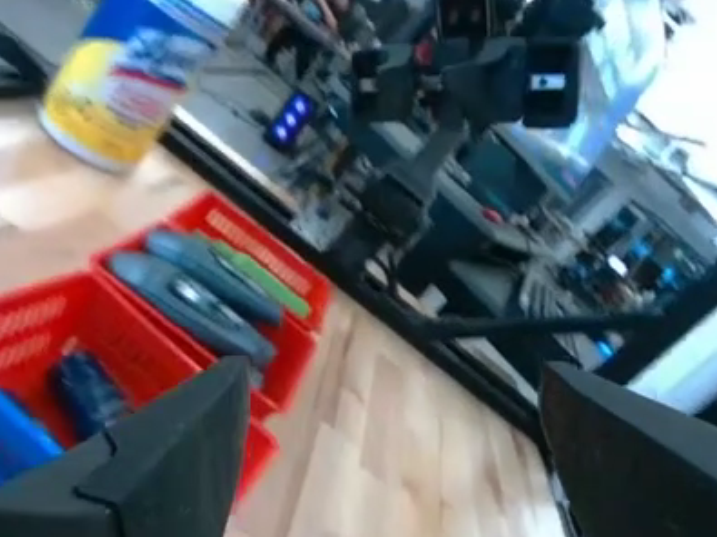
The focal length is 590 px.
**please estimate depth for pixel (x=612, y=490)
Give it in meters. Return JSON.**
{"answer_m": 0.08}

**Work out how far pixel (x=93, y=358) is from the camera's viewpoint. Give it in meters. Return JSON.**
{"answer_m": 0.35}

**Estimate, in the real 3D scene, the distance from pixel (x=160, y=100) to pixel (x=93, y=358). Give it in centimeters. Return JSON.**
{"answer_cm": 30}

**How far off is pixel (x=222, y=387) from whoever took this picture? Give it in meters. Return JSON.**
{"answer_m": 0.09}

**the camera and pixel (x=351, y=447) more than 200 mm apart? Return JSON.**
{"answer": true}

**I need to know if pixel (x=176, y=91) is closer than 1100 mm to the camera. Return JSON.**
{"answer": true}

